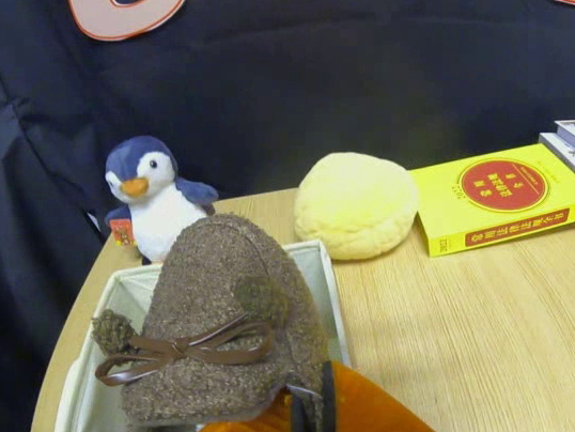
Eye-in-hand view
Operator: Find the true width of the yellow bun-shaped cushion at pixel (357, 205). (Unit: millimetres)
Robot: Probably around 153 mm.
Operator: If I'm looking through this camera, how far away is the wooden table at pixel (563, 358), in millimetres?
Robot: 280 mm from the camera.
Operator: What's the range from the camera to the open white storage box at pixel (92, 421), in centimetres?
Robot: Depth: 16.6 cm.
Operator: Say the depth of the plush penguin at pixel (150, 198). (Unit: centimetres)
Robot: The plush penguin at pixel (150, 198) sits about 44.0 cm away.
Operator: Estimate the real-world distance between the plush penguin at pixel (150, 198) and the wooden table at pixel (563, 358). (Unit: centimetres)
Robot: Somewhere around 55.7 cm.
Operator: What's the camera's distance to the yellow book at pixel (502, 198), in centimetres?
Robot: I'd say 44.0 cm.
